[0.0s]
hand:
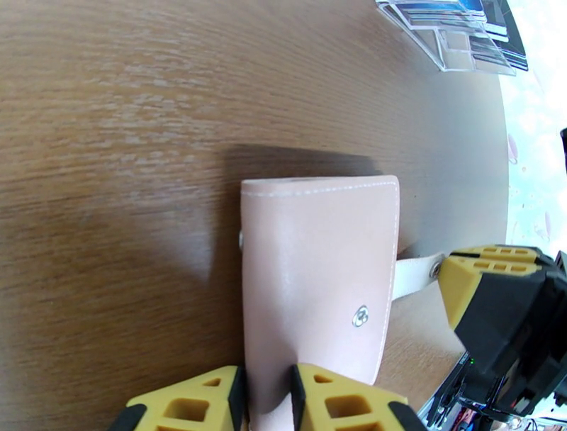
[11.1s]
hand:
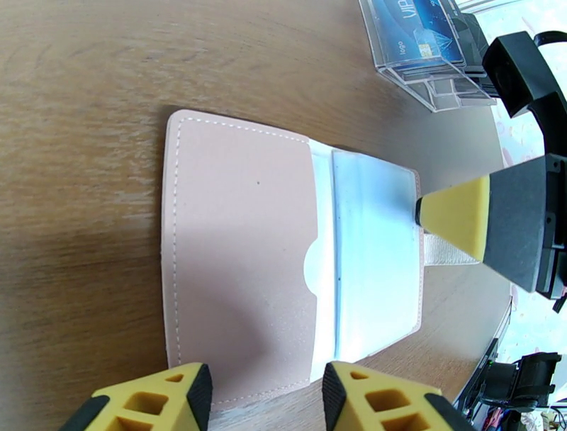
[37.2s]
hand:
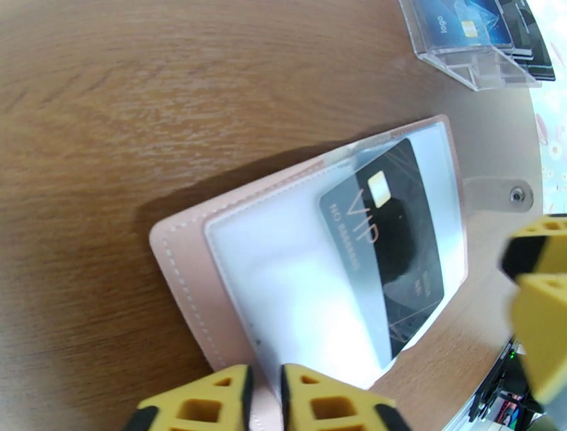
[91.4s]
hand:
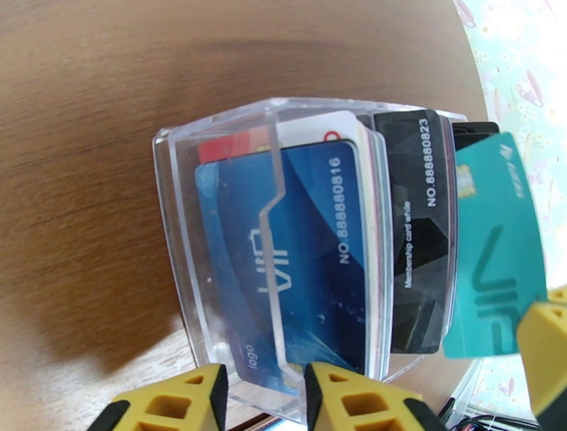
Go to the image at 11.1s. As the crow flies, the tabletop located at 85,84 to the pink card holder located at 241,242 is 7.7cm.
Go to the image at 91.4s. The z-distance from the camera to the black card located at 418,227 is 7.9cm.
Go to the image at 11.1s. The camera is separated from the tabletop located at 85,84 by 7.4cm.
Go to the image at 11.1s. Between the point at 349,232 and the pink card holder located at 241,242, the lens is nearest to the pink card holder located at 241,242.
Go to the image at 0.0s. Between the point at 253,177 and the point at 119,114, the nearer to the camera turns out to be the point at 119,114.
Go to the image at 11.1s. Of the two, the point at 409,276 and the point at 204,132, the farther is the point at 409,276.
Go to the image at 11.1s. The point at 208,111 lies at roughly 10.0cm from the camera.
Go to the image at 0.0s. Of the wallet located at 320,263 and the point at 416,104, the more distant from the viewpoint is the point at 416,104.
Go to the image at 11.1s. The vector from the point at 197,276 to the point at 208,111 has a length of 5.7cm.
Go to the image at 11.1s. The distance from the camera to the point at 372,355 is 14.4cm.
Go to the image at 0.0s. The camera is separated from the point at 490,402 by 25.4cm.
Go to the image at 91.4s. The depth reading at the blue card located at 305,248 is 7.4cm.
